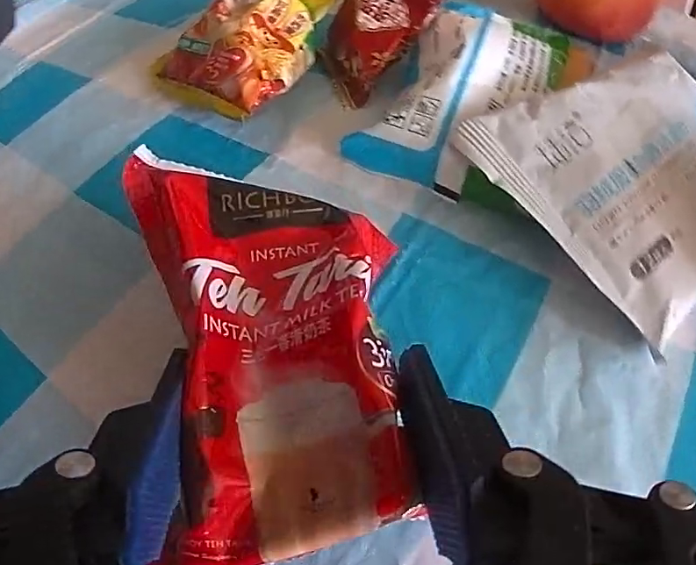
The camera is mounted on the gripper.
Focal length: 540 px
the red sachet at pixel [281, 345] to the spot at pixel [416, 266] dist (millimeters):
69
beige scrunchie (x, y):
Can't see any beige scrunchie
the spot at pixel [136, 518] camera depth (millimeters):
68
